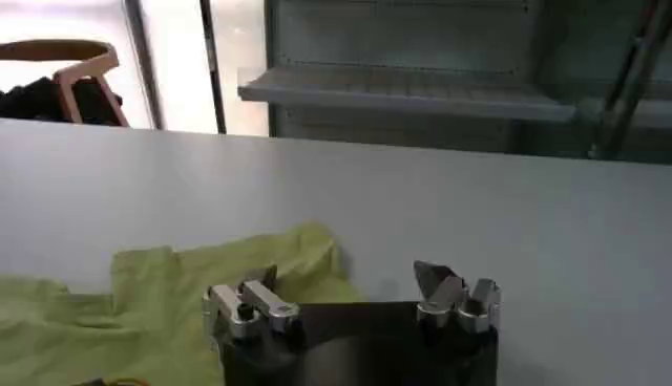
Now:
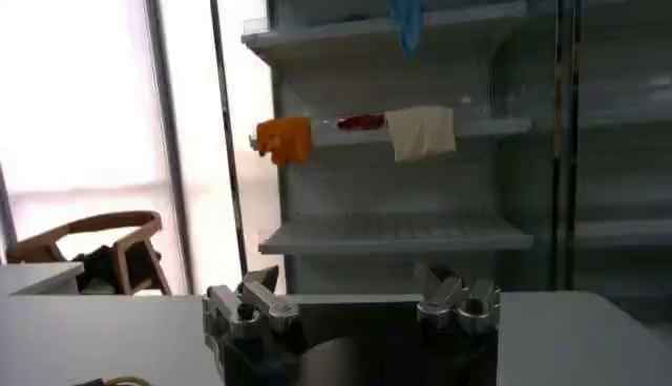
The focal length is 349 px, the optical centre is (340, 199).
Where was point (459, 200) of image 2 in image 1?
[484, 61]
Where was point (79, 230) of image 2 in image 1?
[7, 58]
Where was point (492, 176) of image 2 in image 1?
[532, 33]
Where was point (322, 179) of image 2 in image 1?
[320, 14]
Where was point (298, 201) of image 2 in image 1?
[288, 42]
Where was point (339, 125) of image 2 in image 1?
out of view
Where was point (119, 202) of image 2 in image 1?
[59, 25]
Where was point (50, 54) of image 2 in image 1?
out of view
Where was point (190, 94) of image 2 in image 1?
out of view
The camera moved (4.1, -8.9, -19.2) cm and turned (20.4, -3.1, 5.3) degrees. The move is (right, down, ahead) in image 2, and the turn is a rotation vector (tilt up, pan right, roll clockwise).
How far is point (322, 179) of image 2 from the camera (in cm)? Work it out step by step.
Same point in image 1: (320, 14)
Lens distortion: small
Without the rotation = (320, 14) rotated by (-20.4, 3.1, -5.3) degrees = (330, 154)
Disparity in y = 154 − 179 = -25 px
Pixels from centre = 154 − 199 = -45 px
Depth = (focal length × move down − pixels from centre × move ahead) ÷ disparity = (349 × (-8.9) − (-45) × (-19.2)) ÷ (-25) = (-3106.1 − 864) ÷ (-25) = -3970.1 ÷ (-25) = 158.8 cm
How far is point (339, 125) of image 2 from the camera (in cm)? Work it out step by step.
Same point in image 1: out of view, so can't triangulate
Depth by eye ≈ 129.0 cm
